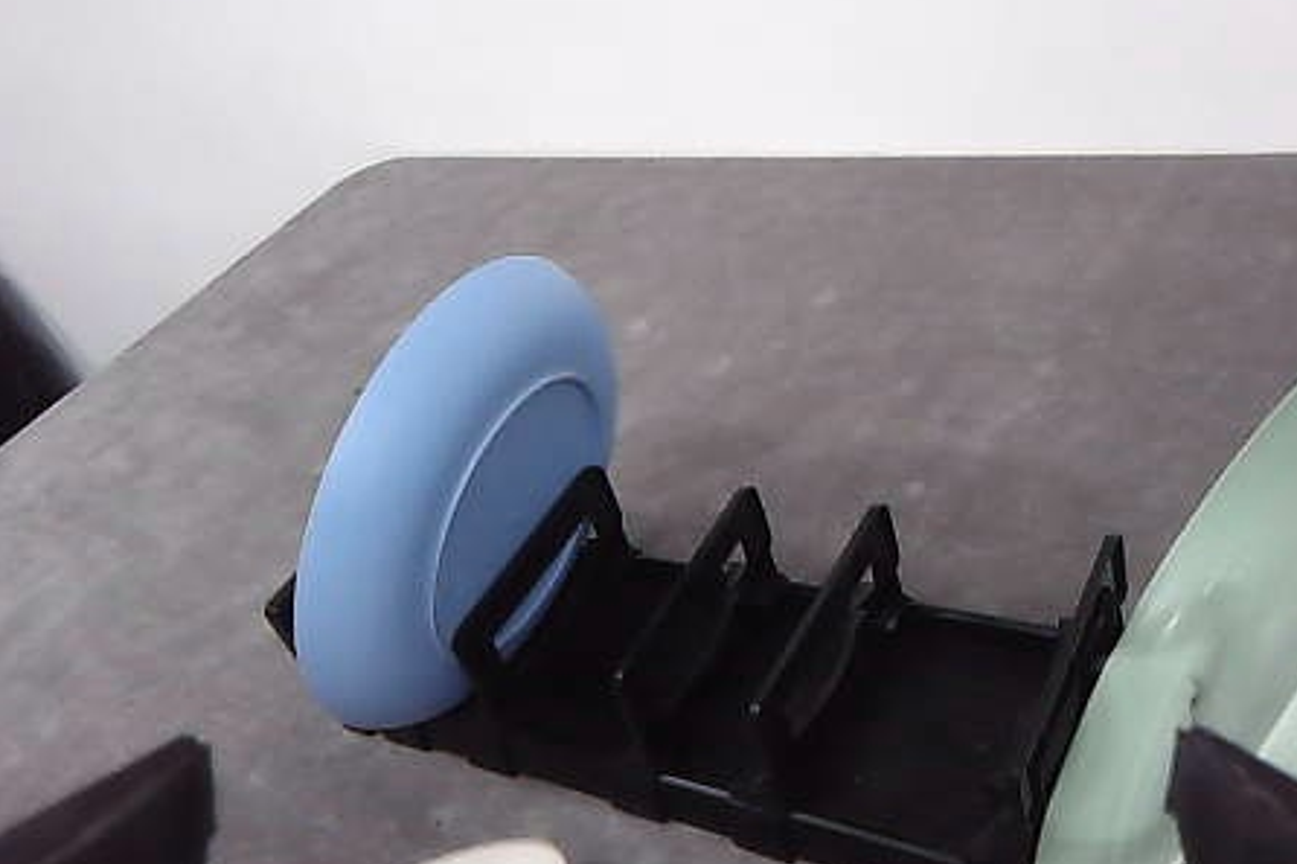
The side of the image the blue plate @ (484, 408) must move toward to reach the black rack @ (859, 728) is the right.
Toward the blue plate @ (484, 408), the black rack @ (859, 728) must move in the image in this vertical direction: up.
